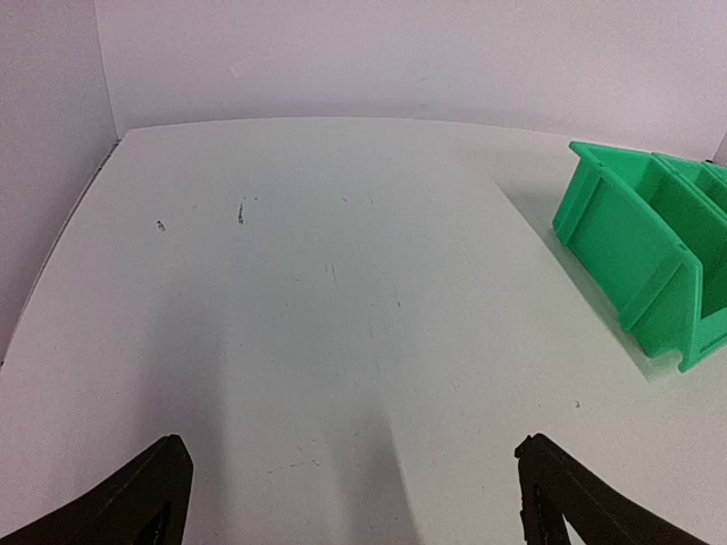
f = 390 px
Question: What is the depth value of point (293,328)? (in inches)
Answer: 8.5

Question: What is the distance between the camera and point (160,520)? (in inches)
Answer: 3.0

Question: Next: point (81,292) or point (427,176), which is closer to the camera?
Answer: point (81,292)

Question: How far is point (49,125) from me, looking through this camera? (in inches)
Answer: 9.7

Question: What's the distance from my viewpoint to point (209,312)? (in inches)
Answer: 8.5

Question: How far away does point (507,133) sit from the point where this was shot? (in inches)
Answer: 17.7

